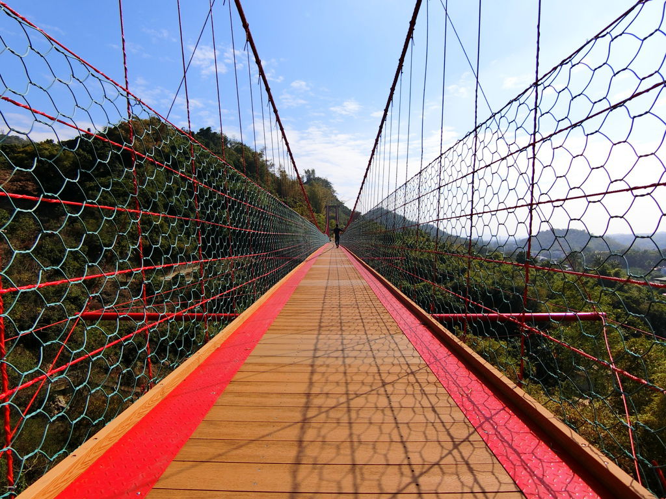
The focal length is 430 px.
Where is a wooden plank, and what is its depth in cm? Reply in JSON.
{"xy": [335, 477], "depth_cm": 180.6}
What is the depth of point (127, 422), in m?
2.06
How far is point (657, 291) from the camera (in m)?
1.69
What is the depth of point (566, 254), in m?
2.14
